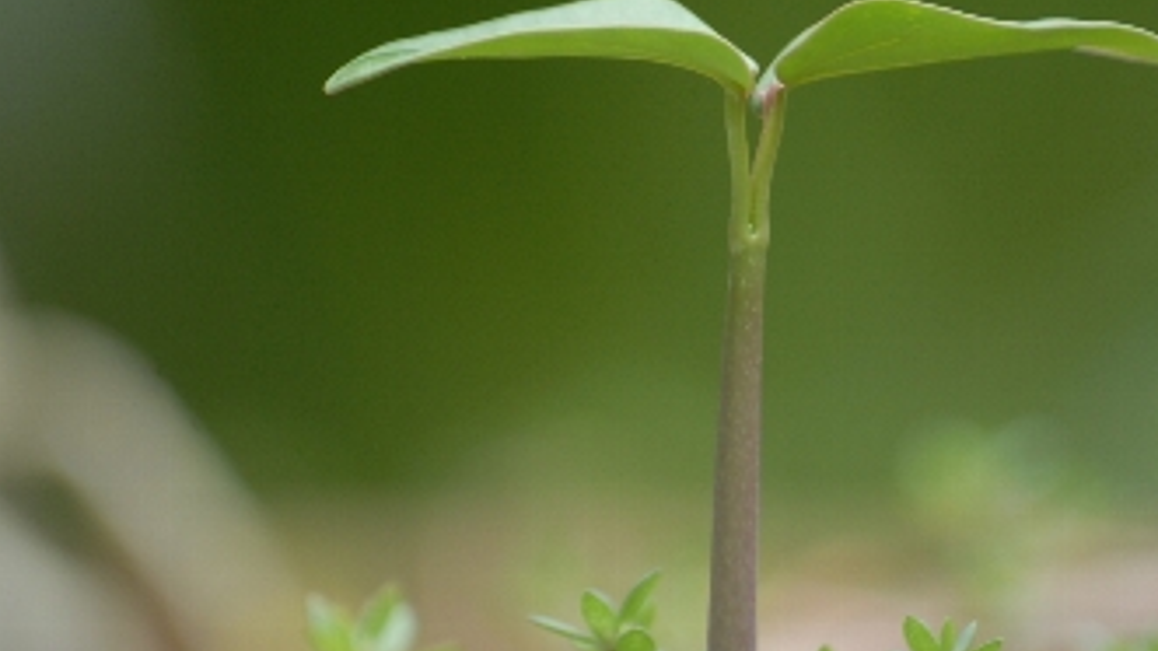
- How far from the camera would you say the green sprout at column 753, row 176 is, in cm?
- 20.9 cm from the camera.
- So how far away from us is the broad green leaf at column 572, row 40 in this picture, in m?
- Roughly 0.190 m.
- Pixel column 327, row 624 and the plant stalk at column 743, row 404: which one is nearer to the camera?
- Pixel column 327, row 624 is the nearer one.
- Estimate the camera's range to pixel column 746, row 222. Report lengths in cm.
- Maybe 20.9 cm.
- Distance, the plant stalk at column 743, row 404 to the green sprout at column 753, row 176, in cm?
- approx 2.1 cm
